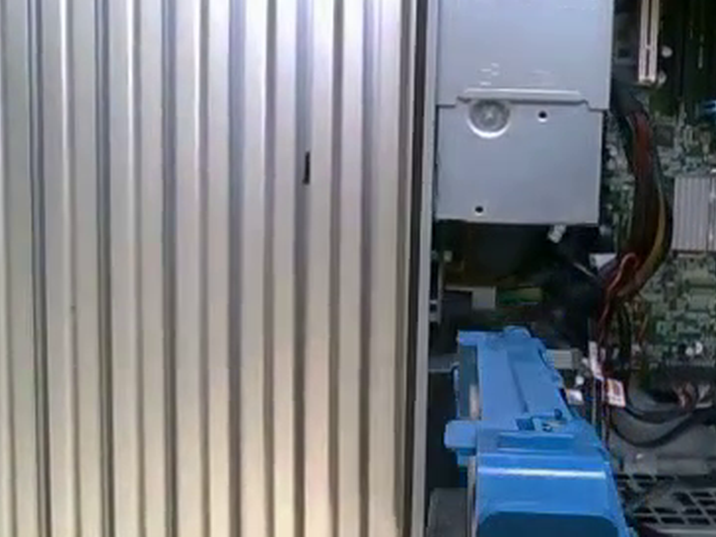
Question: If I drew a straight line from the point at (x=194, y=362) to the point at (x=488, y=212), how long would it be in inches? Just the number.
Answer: 10.4

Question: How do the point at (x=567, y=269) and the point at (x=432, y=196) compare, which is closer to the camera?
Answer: point at (x=432, y=196)

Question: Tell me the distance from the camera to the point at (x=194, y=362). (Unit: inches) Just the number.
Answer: 19.8

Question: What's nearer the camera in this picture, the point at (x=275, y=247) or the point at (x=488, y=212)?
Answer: point at (x=488, y=212)

